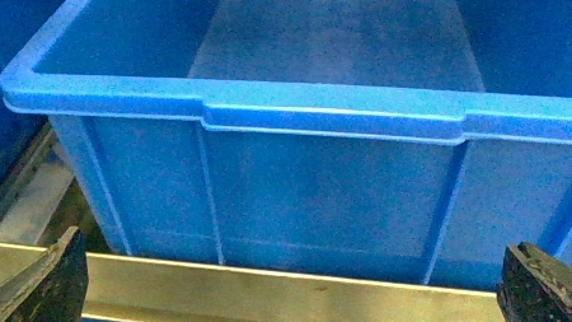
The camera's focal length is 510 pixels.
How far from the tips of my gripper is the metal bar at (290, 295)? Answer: approximately 24.3 cm
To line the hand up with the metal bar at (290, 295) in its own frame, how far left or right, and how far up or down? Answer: right by 1.6 cm, down by 18.2 cm
